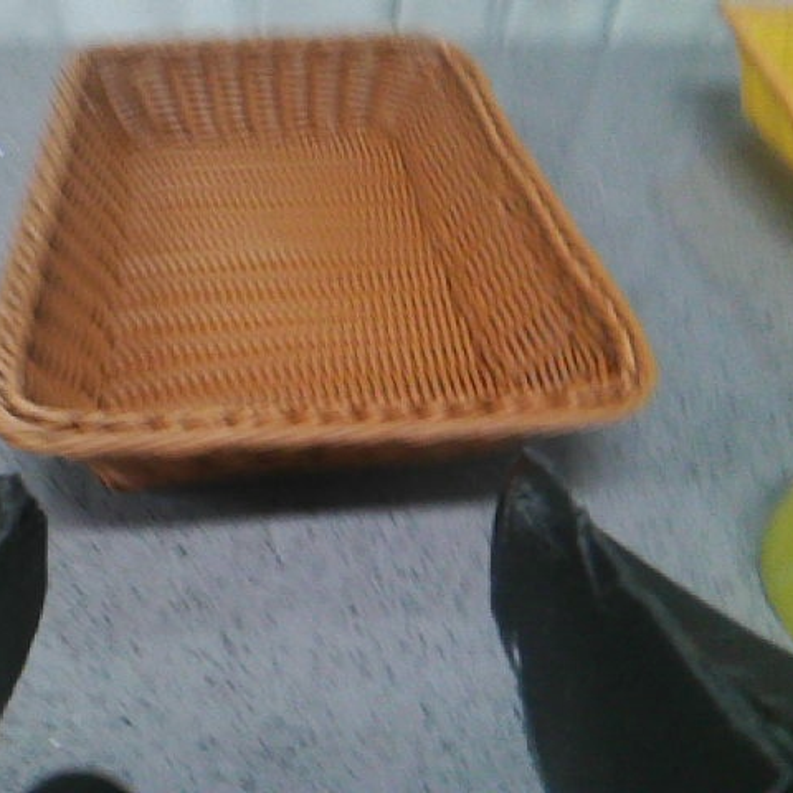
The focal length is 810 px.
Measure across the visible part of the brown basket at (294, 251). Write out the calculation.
Actual size ≈ 24.1 cm
Edges: (3, 280), (567, 218)
Apparent size = √((567 − 3)² + (280 − 218)²) = 567 px
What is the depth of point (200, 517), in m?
0.317
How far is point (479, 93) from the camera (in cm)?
45.1
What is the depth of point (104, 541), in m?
0.308
